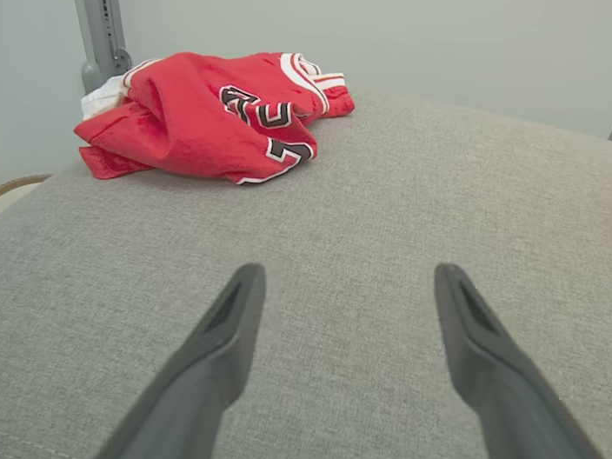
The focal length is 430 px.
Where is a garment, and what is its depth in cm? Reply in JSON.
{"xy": [202, 116], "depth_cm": 27.8}
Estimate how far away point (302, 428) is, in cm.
19.2
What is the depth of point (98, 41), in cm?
77.2
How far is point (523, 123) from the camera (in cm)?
46.9
